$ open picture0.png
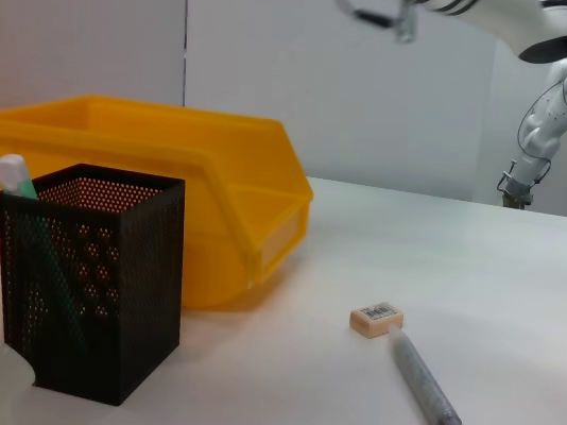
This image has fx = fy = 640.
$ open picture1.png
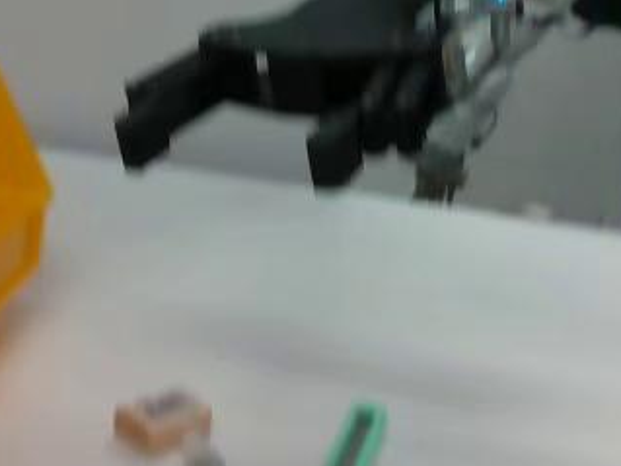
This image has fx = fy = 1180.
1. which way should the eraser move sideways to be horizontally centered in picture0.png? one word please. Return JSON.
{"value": "left"}
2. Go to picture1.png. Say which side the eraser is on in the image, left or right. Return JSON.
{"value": "left"}
